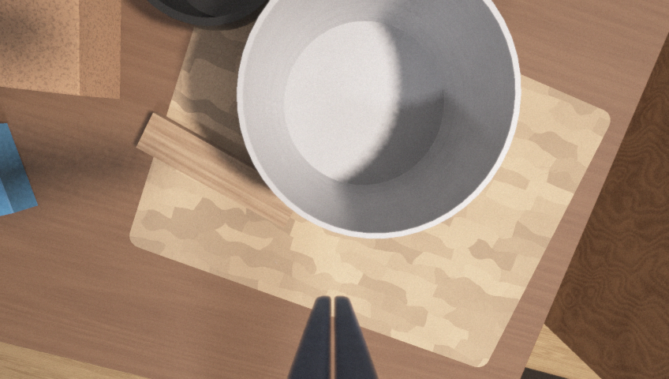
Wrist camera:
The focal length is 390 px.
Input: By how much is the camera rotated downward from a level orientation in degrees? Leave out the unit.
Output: 79
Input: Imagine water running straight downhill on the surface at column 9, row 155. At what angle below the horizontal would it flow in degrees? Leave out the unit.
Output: 90
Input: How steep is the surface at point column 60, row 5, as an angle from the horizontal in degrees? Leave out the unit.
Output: 0
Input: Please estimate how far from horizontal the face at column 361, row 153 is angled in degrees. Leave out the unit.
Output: 0
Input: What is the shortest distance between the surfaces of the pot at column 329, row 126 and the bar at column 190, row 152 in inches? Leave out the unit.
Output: 0.6
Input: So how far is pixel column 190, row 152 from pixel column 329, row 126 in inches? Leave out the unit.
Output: 4.1
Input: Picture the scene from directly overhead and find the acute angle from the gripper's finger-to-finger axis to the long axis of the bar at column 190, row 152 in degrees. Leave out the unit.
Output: 30
